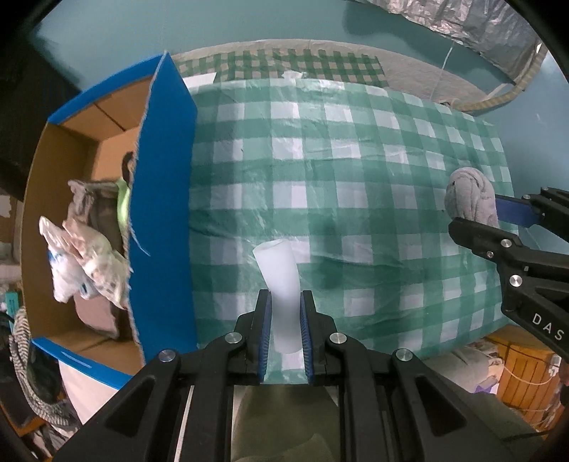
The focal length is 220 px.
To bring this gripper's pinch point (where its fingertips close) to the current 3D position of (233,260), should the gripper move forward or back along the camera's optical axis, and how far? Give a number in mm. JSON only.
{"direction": "forward", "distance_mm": 92}

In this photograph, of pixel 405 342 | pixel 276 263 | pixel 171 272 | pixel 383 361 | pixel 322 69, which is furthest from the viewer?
pixel 322 69

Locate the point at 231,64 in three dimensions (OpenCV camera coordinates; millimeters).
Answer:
(-190, -641, 589)

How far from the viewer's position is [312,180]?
0.760 feet

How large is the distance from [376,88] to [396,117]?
56 mm

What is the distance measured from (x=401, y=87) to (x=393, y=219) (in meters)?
0.998

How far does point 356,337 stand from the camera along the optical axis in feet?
0.709

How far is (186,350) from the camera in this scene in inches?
7.01

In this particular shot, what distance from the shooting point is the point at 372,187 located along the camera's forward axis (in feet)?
0.761

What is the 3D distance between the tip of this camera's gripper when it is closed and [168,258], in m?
0.106

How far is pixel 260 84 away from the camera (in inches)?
9.53

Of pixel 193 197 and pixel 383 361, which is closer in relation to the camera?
pixel 383 361

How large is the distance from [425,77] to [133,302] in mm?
1228

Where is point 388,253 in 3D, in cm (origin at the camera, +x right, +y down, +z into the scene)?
(11.7, 1.6, 22.5)

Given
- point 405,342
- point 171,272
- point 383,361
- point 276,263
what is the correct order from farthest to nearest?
1. point 405,342
2. point 171,272
3. point 276,263
4. point 383,361

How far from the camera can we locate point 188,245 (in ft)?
0.724

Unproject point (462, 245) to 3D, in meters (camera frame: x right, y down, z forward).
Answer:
(0.115, 0.003, 0.105)

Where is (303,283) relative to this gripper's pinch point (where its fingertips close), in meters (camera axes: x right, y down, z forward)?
(0.021, 0.011, 0.091)

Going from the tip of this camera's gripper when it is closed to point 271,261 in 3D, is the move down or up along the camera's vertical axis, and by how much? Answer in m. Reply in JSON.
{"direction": "up", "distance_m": 0.023}

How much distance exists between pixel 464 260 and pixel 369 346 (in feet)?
0.585

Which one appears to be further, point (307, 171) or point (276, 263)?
point (307, 171)

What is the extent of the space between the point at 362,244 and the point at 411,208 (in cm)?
8.3

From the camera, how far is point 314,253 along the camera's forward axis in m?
0.224

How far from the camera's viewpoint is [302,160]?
234 mm

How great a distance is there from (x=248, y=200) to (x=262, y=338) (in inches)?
6.71

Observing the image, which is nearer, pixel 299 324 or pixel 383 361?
pixel 383 361

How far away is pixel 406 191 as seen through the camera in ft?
0.763
